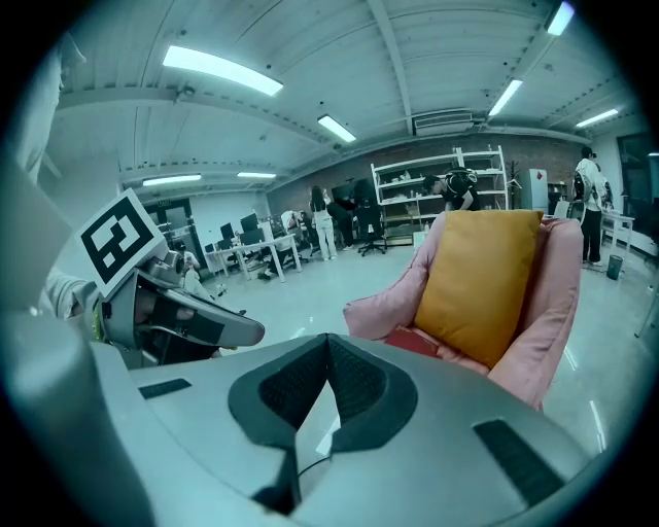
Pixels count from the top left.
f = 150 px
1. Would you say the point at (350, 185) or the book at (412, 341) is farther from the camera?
the point at (350, 185)
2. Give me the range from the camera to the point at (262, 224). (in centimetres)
239.8 centimetres
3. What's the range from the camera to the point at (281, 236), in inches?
104.6 inches
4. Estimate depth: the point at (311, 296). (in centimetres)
197.2 centimetres
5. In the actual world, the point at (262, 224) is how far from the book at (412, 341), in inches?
100.0 inches
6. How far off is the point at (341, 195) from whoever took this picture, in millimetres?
3845 millimetres
